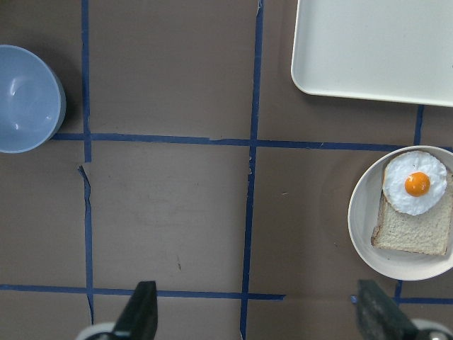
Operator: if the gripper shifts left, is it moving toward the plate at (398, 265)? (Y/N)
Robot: N
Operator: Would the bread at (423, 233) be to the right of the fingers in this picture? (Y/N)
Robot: Y
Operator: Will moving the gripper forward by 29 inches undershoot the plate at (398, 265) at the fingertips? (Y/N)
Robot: N
